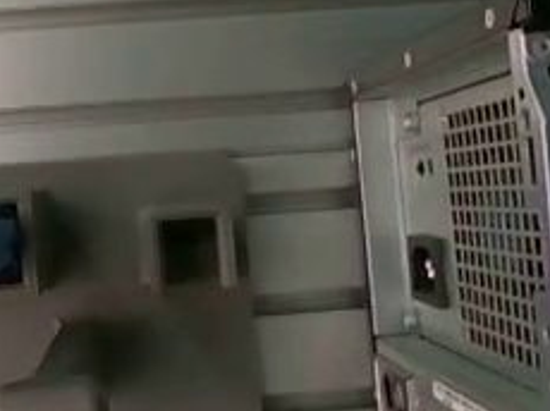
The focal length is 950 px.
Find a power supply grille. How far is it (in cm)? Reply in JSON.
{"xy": [489, 151], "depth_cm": 27.2}
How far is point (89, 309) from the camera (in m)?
0.367
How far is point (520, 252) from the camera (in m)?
0.256
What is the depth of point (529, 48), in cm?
20.9
